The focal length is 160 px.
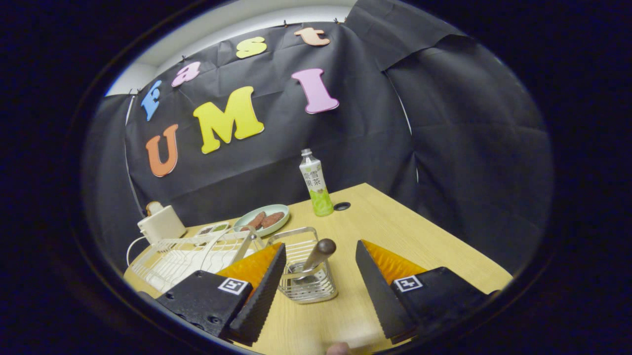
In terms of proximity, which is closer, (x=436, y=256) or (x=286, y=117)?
(x=436, y=256)

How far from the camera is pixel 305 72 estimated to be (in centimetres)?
62.3

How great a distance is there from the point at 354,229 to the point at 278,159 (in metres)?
0.502

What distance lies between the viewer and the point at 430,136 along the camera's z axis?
1.942 ft

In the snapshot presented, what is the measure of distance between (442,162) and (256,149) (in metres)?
0.868

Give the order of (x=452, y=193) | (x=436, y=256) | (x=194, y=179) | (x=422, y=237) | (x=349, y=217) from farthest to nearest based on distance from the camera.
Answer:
1. (x=194, y=179)
2. (x=452, y=193)
3. (x=349, y=217)
4. (x=422, y=237)
5. (x=436, y=256)

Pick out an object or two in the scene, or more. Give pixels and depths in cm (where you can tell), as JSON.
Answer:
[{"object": "wooden table", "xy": [395, 227], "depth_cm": 28.6}, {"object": "white wire dish rack", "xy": [187, 254]}, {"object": "pale green plate", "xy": [261, 220], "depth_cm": 48.7}, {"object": "white toaster", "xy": [160, 222]}, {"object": "spoon", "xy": [318, 256]}, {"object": "drink bottle", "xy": [315, 185], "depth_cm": 41.9}]

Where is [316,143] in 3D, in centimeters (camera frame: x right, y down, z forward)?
(-1.7, -19.7, 70.2)

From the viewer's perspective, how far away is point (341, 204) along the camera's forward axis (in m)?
0.480

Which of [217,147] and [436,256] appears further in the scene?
[217,147]

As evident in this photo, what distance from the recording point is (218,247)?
359 mm

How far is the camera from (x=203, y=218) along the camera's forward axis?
0.669m

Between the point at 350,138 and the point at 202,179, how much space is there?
774 millimetres

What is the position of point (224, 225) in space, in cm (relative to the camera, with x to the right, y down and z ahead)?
(-38.6, 20.0, 53.2)

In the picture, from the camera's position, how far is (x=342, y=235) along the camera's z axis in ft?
1.032

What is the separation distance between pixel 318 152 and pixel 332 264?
571 mm

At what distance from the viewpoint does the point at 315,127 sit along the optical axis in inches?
27.08

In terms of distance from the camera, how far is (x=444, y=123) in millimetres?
477
